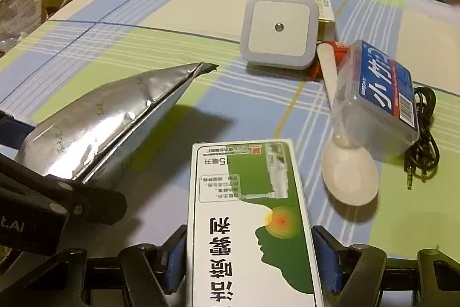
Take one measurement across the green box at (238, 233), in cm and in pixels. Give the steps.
True size: about 4.9 cm
Opposite edges: (187, 233), (311, 233)
Apparent size = 311 - 187 = 124 px
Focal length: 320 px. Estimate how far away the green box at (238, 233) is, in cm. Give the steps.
Depth = focal length * true size / apparent size = 320 * 4.9 / 124 = 12.6 cm
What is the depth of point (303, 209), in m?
0.132
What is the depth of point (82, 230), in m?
0.175
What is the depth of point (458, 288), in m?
0.065
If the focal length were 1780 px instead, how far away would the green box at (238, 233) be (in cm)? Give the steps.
Depth = focal length * true size / apparent size = 1780 * 4.9 / 124 = 70.3 cm
